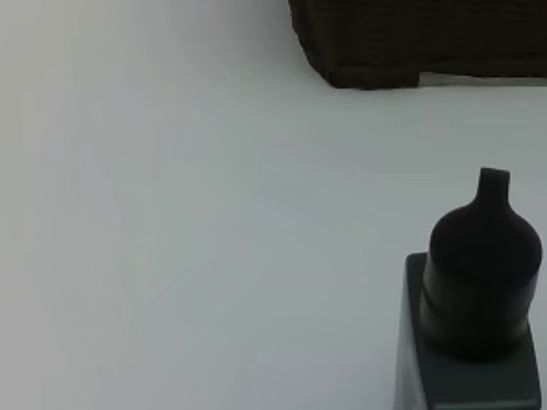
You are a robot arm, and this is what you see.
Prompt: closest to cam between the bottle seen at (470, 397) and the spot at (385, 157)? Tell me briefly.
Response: Looks like the bottle seen at (470, 397).

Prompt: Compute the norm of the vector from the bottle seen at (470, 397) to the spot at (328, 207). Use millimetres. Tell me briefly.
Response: ~207mm

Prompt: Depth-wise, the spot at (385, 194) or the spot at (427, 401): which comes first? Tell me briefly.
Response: Going with the spot at (427, 401).

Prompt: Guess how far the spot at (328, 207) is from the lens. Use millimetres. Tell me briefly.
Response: About 488mm.

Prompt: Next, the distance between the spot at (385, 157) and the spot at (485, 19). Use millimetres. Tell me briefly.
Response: Just about 76mm.

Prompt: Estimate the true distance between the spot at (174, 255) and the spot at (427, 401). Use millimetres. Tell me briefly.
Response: Looks like 201mm.

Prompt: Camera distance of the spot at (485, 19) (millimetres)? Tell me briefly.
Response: I'd say 491mm.

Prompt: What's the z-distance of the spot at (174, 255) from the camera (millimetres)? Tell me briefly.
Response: It's about 472mm away.

